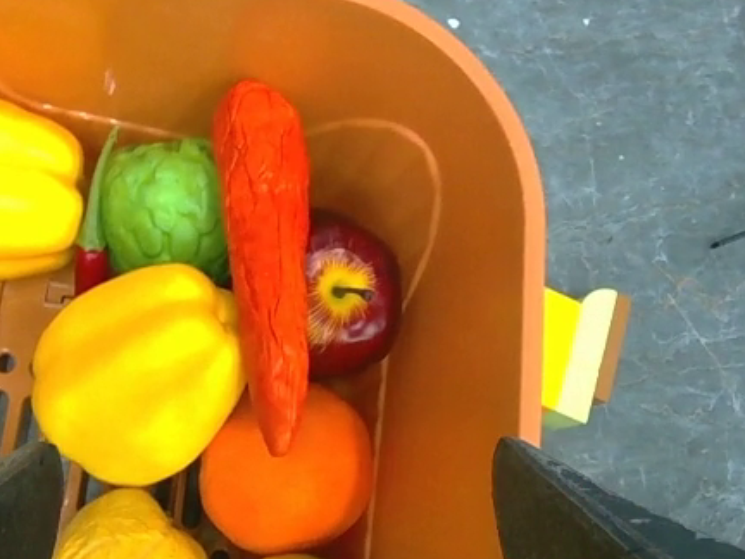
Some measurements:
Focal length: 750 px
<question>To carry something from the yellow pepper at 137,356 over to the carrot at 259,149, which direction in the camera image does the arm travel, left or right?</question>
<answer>Right.</answer>
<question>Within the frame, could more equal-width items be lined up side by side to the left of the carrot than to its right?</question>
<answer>No.</answer>
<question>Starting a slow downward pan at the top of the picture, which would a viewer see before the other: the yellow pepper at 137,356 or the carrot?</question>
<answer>The carrot.</answer>
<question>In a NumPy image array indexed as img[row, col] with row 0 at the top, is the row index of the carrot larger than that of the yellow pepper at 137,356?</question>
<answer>No.</answer>
